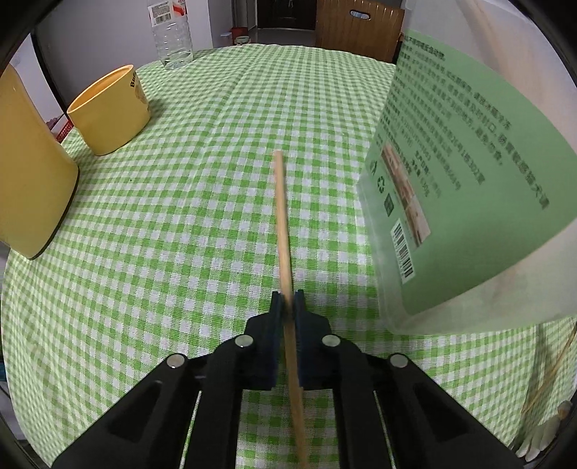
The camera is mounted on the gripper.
Prompt: Is the chopstick at (282, 219) more than 10 in from where the picture was taken? True or false?
Response: False.

Prompt: How far do you reckon the counter at (180, 201) is from pixel (408, 363) (inches)?
Response: Around 6.9 in.

Prompt: From the camera's point of view, is pixel (408, 291) or the counter at (180, 201) farther away?
Response: It's the counter at (180, 201).

